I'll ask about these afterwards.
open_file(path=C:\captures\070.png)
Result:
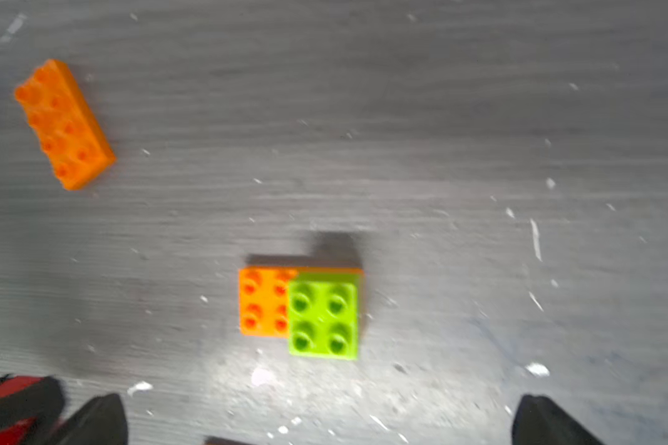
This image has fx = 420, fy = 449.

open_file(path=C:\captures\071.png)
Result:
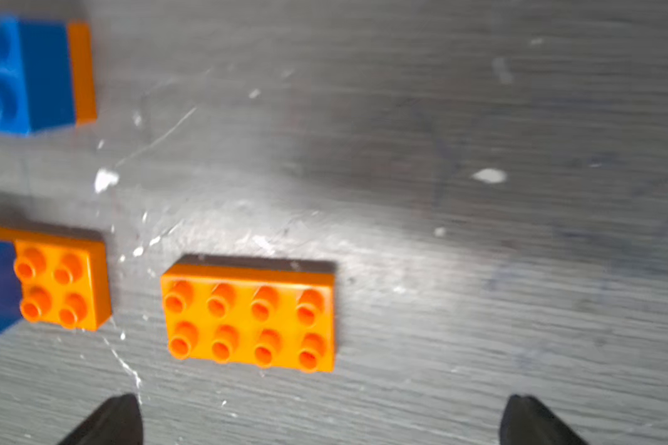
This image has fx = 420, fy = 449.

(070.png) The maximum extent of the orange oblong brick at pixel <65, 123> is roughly 7 centimetres.
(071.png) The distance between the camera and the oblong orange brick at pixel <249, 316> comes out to 14 centimetres.
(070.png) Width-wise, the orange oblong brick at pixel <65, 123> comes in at 3 centimetres.
